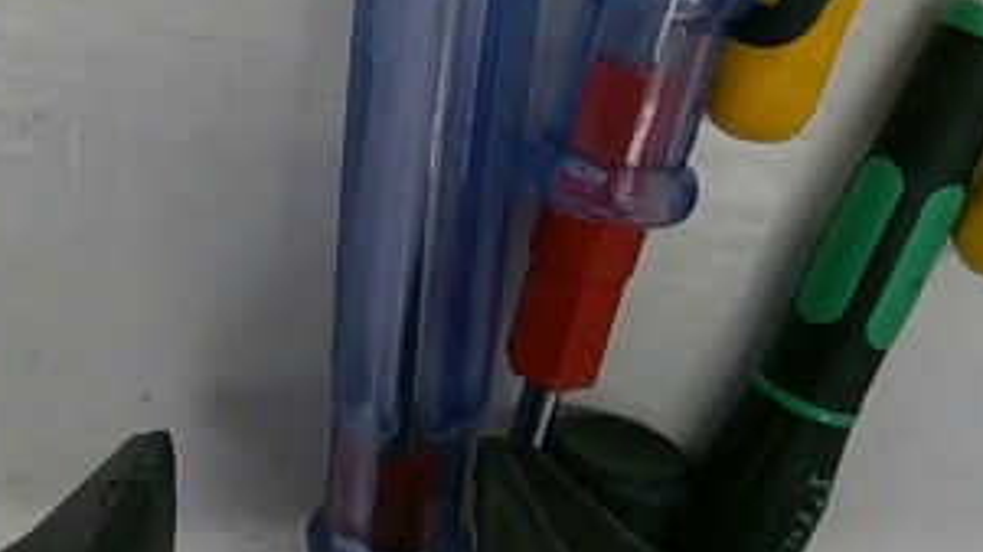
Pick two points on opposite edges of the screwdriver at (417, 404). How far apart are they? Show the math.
Real size ≈ 1.7 cm
Opposite edges: (333, 397), (482, 411)
Size in pixels = sqrt((482 - 333)^2 + (411 - 397)^2) = 150 px
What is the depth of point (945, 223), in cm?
14.8
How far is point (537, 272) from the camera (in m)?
0.145
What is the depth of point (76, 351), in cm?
15.9
